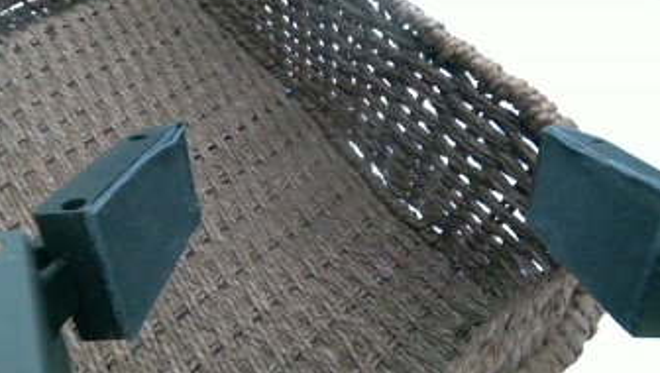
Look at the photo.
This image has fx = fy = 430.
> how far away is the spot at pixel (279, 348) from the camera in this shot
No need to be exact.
around 21 cm
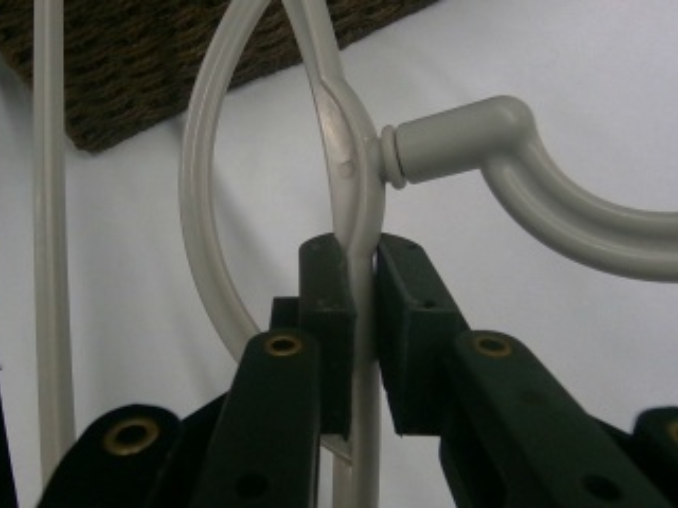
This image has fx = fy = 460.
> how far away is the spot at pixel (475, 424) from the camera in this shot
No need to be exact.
around 6 cm
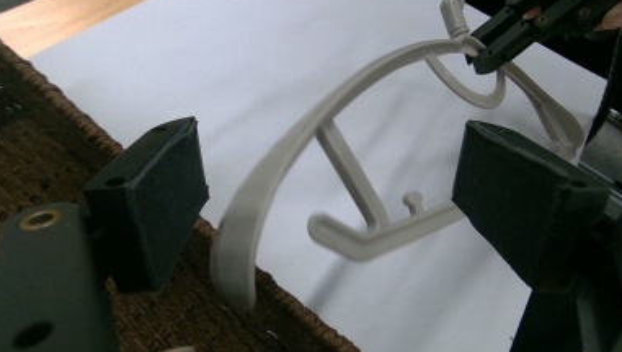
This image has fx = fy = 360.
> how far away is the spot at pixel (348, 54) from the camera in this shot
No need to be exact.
around 43 cm
